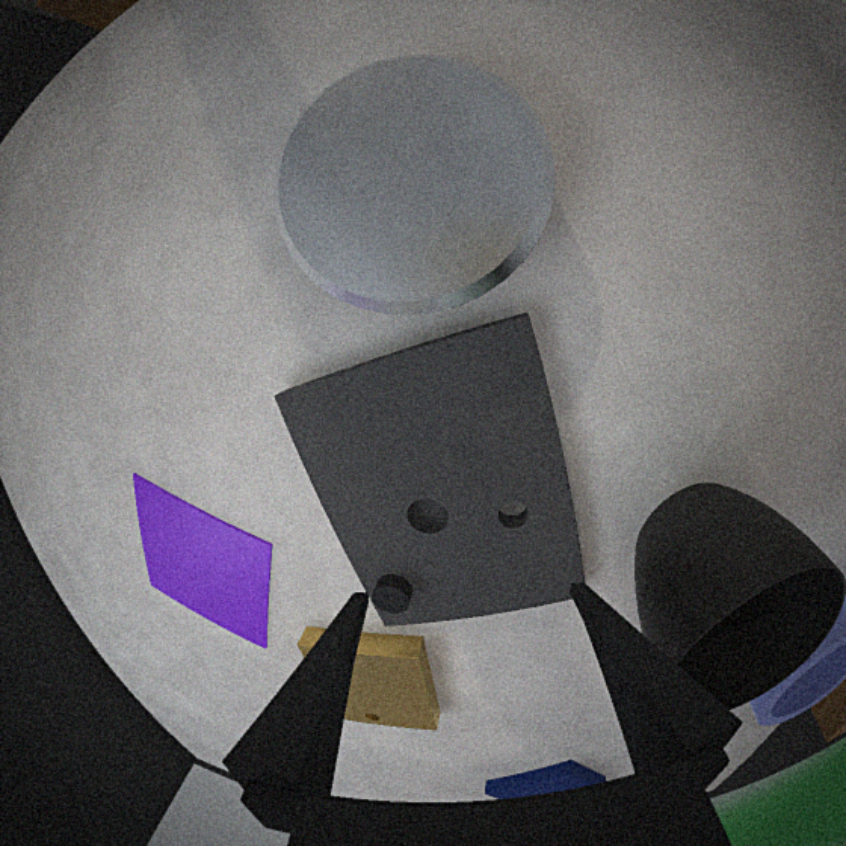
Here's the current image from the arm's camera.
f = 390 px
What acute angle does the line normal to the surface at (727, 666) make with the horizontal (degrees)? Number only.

2

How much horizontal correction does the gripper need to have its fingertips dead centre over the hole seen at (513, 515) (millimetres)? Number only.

17

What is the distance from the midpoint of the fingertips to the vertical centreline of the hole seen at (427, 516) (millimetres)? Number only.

22

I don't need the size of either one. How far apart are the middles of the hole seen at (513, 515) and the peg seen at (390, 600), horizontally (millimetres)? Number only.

68

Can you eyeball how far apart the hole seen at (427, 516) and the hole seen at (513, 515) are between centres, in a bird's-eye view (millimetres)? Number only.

35

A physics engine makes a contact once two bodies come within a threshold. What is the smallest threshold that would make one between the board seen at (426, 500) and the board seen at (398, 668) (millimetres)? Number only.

17

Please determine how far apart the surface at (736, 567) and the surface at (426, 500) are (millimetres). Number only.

120

